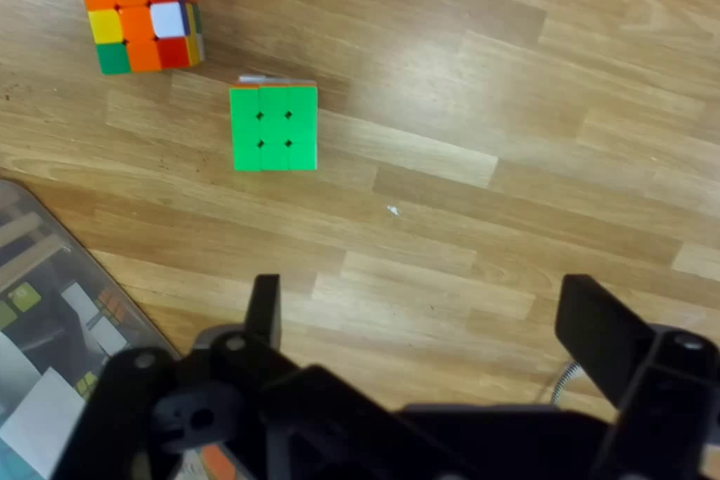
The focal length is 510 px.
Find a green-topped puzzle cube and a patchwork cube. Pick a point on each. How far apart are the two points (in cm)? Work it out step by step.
Green-topped puzzle cube: at (271, 103), depth: about 33.3 cm
Patchwork cube: at (144, 14), depth: about 30.7 cm
Difference across the image: about 8.7 cm
Depth difference = 33.3 - 30.7 = 2.6 cm
Total distance = sqrt(difference across the image^2 + depth difference^2) = sqrt(8.7^2 + 2.6^2) = 9.1 cm
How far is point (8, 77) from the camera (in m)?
0.38
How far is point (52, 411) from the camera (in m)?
0.32
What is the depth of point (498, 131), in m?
0.41
